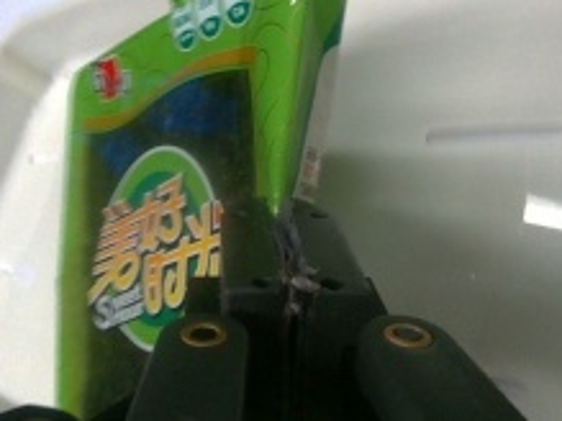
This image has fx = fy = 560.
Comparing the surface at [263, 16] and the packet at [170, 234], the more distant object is the packet at [170, 234].
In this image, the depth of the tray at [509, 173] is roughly 149 mm.
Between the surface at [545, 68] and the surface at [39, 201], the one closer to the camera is the surface at [545, 68].
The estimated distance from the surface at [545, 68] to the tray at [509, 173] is 31 mm.
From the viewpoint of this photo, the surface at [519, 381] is 128 mm away.
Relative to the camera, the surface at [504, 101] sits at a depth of 158 mm.
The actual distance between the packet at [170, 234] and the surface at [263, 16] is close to 56 mm.
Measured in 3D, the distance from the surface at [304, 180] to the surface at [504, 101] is 78 mm.
